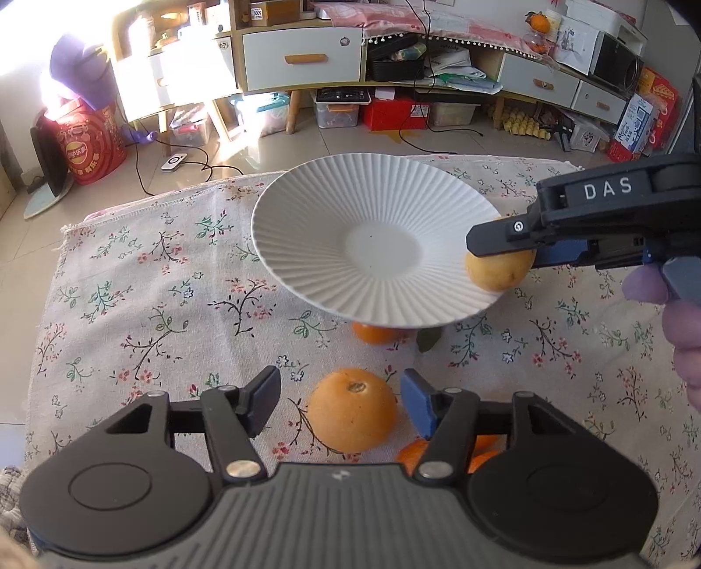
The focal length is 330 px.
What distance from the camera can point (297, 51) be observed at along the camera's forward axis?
0.765m

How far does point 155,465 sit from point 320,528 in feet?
0.122

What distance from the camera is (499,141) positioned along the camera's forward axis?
110.8 centimetres

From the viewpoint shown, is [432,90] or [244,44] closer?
[244,44]

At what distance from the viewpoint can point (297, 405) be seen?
205mm

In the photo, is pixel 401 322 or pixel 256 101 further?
pixel 256 101

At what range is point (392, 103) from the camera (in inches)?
38.82

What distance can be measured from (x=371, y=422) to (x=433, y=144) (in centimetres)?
111.2

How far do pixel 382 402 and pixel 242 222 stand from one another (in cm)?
21.9

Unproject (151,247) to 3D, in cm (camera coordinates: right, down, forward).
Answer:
(-18.0, -5.0, 27.3)

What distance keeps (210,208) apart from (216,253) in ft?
0.205

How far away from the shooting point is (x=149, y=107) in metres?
0.772

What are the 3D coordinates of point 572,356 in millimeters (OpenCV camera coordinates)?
(195, 48, 220)

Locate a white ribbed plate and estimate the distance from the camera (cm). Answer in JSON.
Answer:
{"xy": [316, 228], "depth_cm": 27.0}

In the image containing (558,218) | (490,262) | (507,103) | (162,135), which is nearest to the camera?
(558,218)

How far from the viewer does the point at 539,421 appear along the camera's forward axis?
3.05 inches

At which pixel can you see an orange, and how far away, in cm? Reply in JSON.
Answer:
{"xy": [353, 409], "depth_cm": 15.0}

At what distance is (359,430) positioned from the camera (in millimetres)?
149

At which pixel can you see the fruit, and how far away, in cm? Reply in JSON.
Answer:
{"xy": [497, 274], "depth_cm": 17.0}

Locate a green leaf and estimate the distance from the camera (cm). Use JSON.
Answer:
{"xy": [428, 339], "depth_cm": 23.5}

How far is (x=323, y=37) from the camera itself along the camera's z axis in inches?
29.21
